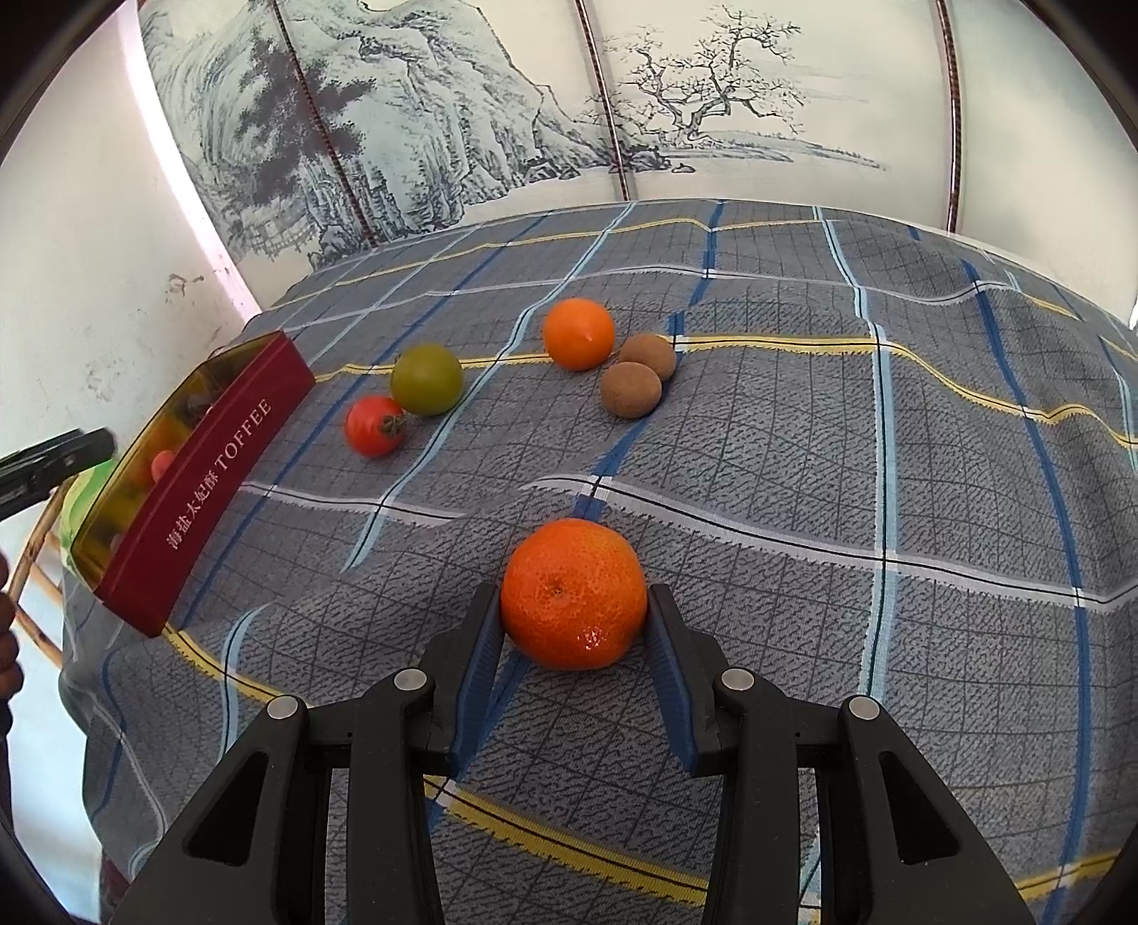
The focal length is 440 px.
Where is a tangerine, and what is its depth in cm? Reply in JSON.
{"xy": [575, 592], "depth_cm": 10.3}
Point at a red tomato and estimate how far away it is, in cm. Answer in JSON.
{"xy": [373, 425], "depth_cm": 19.2}
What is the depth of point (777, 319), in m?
0.191
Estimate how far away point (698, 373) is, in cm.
18.2
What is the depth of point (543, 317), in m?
0.261
